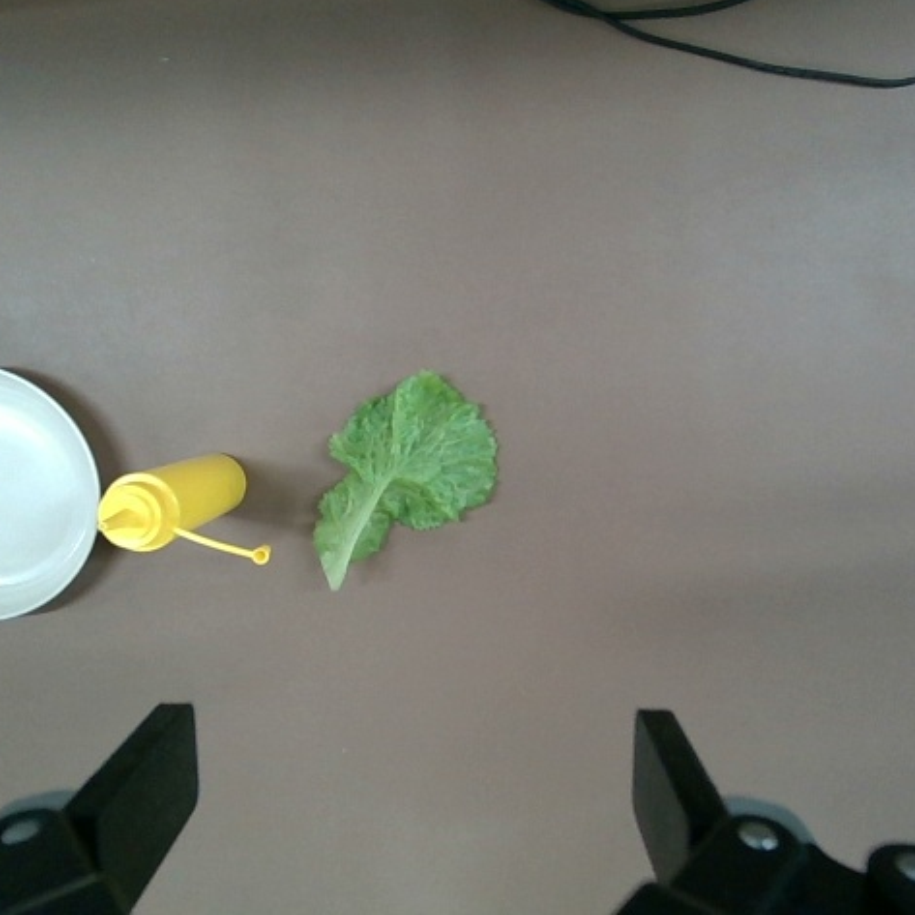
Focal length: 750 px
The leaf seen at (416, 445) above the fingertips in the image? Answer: yes
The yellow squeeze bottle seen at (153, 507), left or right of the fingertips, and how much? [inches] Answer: left: 6.8in
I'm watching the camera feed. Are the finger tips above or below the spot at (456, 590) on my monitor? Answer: below
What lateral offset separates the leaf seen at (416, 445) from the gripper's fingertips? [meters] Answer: left: 0.026m
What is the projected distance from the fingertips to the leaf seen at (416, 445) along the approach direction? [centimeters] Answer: about 40.4cm
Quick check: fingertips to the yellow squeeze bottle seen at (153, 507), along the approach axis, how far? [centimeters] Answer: about 27.5cm
